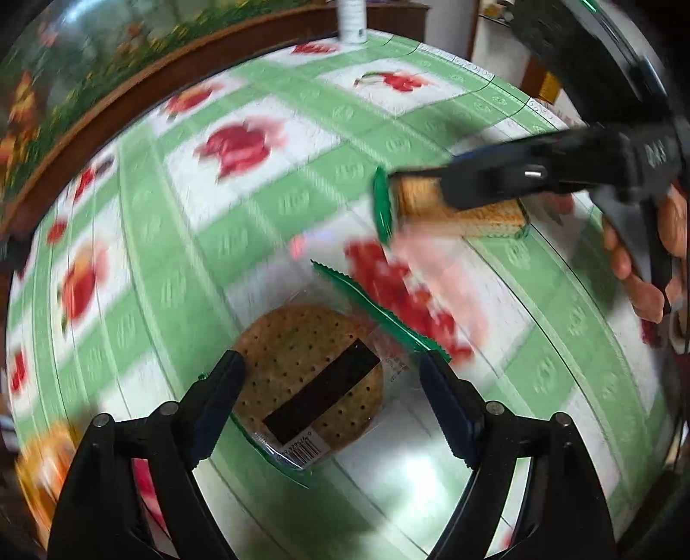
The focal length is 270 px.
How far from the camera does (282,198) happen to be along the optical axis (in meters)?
0.18

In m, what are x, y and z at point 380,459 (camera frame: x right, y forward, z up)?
(0.024, 0.110, -0.088)

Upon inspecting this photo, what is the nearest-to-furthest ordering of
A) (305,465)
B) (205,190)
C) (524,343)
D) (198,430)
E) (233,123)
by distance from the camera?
(198,430)
(305,465)
(524,343)
(205,190)
(233,123)

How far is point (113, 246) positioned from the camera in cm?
17.9

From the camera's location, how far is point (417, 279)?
0.14 meters

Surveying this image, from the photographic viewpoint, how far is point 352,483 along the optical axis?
10.5cm

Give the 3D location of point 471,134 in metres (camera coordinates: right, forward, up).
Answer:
(0.131, 0.196, 0.139)

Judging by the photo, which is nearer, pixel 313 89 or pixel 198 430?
pixel 198 430

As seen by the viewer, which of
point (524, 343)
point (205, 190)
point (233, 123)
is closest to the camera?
point (524, 343)

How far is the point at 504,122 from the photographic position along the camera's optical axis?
0.680 ft

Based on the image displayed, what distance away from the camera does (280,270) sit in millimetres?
154

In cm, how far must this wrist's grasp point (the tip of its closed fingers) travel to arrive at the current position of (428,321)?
5.4

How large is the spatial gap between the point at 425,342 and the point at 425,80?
0.31 meters

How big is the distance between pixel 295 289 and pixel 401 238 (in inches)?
2.78

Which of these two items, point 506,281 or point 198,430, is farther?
point 506,281

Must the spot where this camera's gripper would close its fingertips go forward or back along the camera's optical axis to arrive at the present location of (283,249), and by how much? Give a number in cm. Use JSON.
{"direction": "forward", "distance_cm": 2.9}

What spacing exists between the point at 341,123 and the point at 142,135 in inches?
10.89

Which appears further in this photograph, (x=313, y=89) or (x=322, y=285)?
(x=313, y=89)

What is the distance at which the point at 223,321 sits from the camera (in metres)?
0.14

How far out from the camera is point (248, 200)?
0.585 feet

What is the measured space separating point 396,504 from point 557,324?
0.15 metres

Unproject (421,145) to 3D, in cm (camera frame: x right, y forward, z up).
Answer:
(7.4, 19.0, 11.3)

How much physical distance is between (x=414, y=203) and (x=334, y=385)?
110mm

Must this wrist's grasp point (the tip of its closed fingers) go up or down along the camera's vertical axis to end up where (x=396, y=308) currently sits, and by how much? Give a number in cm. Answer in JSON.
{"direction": "up", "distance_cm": 2.1}

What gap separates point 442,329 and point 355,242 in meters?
0.07

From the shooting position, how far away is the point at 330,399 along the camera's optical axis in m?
0.11

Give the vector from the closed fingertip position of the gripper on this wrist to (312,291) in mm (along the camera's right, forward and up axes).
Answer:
(-10, 16, 30)
